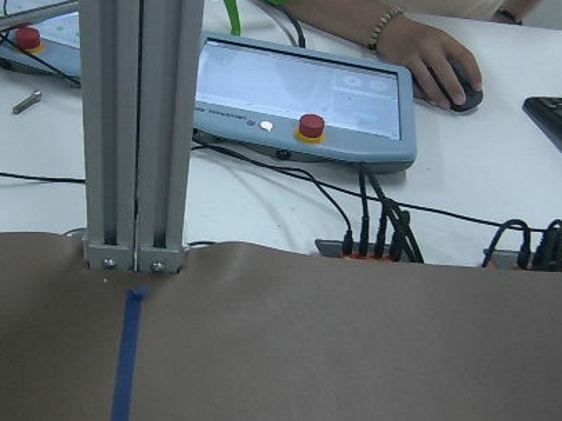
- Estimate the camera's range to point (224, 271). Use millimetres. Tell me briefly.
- The estimated depth of point (224, 271) from the camera is 457 mm.
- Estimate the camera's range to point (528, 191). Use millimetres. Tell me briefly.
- The estimated depth of point (528, 191) from the camera is 787 mm.
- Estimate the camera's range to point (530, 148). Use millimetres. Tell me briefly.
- The estimated depth of point (530, 148) from the camera is 860 mm.
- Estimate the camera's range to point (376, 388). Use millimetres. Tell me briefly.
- The estimated depth of point (376, 388) from the camera is 410 mm.
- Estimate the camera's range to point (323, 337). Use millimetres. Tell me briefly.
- The estimated depth of point (323, 337) from the camera is 432 mm.
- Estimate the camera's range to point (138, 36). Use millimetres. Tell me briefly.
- The estimated depth of point (138, 36) from the camera is 333 mm.
